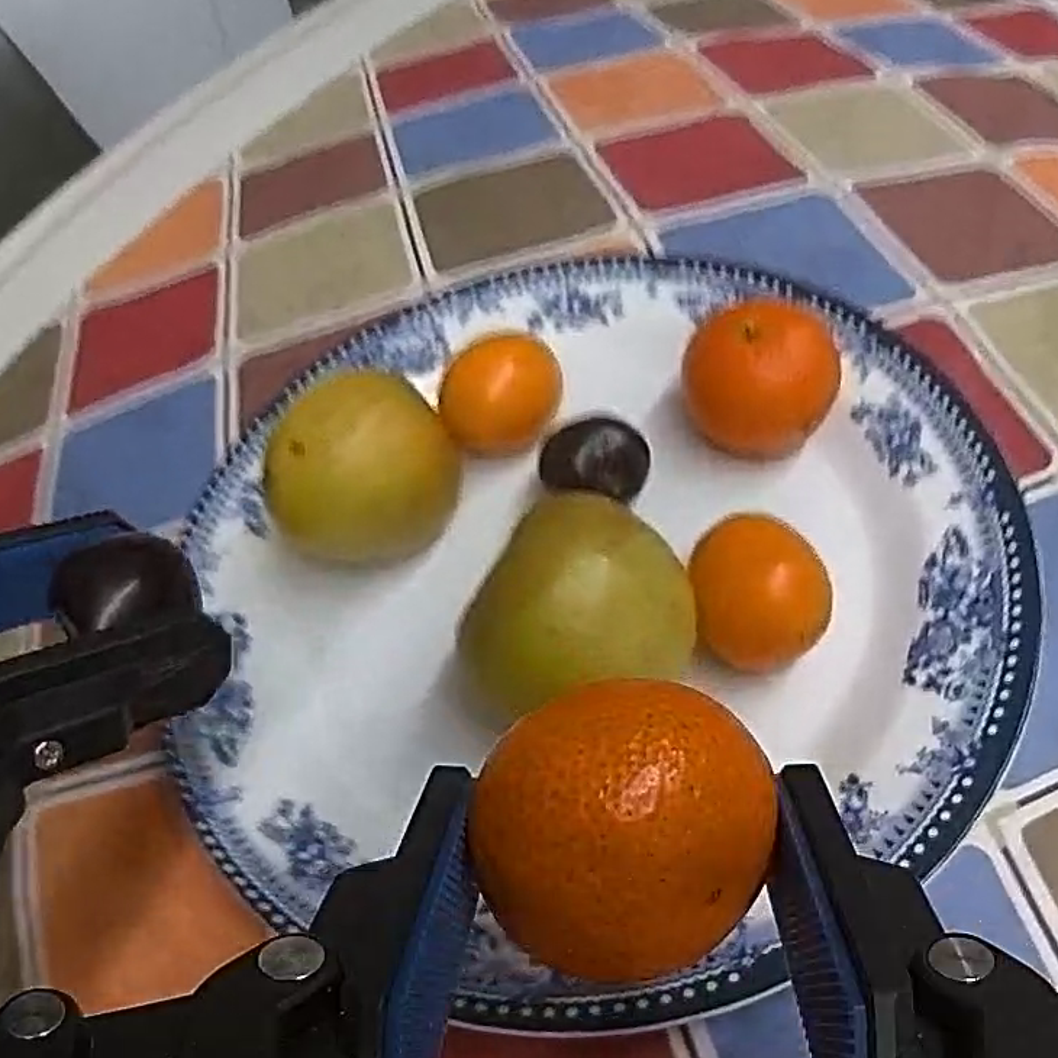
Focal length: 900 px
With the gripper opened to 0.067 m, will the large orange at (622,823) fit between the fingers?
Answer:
yes
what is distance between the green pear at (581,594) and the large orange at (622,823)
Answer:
About 0.075 m apart.
